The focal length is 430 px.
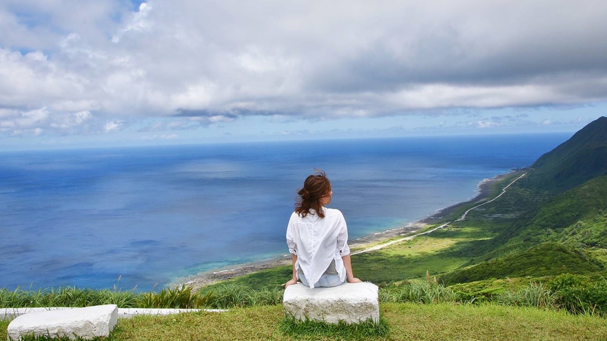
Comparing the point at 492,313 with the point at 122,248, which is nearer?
the point at 492,313

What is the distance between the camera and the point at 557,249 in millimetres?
33594

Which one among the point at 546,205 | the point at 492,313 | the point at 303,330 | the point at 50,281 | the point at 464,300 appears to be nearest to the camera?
the point at 303,330

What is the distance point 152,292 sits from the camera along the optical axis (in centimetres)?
891

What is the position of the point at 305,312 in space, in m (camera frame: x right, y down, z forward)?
(0.03, 2.11, 6.33)

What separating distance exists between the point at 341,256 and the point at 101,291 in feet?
20.2

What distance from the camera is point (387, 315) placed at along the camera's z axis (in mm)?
7363

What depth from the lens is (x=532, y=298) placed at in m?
8.52

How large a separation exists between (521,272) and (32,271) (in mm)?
67550

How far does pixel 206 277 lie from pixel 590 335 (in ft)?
191

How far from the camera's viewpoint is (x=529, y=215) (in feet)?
240

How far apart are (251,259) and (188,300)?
200 ft

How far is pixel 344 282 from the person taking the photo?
669 cm

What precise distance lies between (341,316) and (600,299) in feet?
17.1

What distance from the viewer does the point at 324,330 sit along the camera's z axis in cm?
620

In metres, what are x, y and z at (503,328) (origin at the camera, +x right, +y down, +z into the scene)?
(3.04, 2.41, 6.51)

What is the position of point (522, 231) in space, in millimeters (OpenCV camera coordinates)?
(33159, 9277, 64750)

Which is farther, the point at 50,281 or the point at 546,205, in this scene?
the point at 546,205

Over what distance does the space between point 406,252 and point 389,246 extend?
16.7ft

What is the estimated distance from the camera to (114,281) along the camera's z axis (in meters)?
58.8

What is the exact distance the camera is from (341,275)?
6.47 meters

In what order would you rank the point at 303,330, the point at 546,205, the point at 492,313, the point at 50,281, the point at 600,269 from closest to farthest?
1. the point at 303,330
2. the point at 492,313
3. the point at 600,269
4. the point at 50,281
5. the point at 546,205

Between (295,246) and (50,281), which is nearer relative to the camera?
(295,246)
